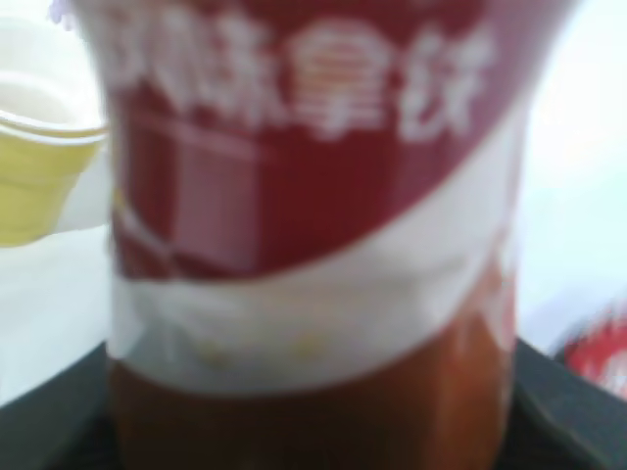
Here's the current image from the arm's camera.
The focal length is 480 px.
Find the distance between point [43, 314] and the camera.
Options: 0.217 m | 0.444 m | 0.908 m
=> 0.217 m
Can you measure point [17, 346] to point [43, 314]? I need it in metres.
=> 0.018 m
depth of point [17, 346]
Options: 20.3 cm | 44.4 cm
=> 20.3 cm
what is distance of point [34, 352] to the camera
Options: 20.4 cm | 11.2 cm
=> 20.4 cm
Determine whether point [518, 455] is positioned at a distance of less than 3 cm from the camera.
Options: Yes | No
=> No
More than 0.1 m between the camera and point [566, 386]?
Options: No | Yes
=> No
